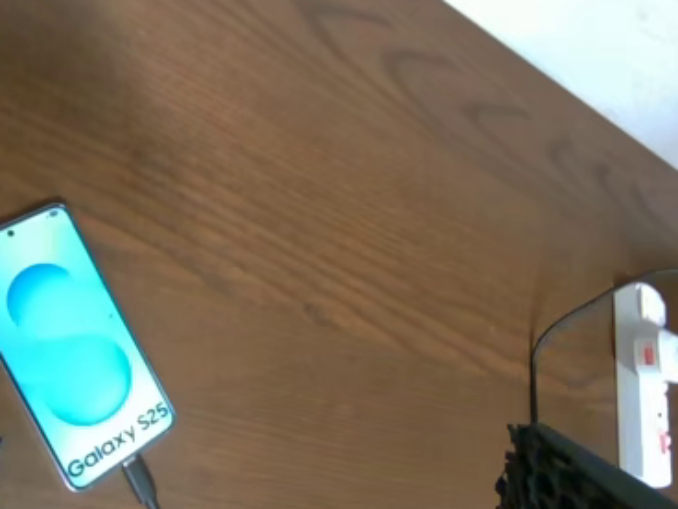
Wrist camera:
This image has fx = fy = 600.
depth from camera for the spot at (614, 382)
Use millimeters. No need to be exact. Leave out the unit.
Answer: 677
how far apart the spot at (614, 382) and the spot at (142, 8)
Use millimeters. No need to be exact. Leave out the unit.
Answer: 590
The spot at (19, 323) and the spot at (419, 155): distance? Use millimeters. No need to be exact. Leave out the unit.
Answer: 363
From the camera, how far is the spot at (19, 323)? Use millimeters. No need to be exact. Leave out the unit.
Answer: 295
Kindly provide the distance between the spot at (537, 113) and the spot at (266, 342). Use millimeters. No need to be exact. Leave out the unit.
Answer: 432
